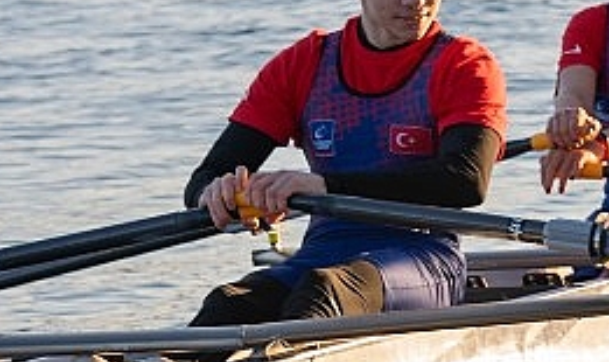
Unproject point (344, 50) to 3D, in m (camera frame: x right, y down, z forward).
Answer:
(0.11, -0.37, 15.70)

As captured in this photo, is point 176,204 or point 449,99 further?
point 176,204

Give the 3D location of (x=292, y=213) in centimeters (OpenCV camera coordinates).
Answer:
(-3, 9, 1494)

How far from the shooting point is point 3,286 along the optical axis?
643 inches

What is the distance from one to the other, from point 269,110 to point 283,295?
2.29 feet

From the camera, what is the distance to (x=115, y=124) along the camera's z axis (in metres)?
26.8

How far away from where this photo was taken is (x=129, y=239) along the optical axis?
15.2 m

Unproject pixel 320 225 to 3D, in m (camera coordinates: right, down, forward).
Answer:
(0.05, 0.13, 15.93)

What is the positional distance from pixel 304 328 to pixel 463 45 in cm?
125

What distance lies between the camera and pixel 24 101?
28.0 meters

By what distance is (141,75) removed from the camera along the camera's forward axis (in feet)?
96.9

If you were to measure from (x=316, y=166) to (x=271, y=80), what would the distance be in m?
0.32

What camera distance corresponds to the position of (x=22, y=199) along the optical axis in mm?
23507

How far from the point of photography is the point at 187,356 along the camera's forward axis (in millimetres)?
15265

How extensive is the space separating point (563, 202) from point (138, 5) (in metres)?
11.3

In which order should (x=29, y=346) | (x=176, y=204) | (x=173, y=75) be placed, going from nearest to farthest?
1. (x=29, y=346)
2. (x=176, y=204)
3. (x=173, y=75)

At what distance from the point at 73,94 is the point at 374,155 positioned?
12.9m

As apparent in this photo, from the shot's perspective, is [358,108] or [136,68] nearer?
[358,108]

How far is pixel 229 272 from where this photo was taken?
21031 mm

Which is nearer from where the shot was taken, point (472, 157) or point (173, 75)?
point (472, 157)

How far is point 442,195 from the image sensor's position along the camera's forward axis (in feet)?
49.6

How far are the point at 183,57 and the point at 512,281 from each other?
505 inches

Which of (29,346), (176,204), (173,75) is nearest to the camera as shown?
(29,346)
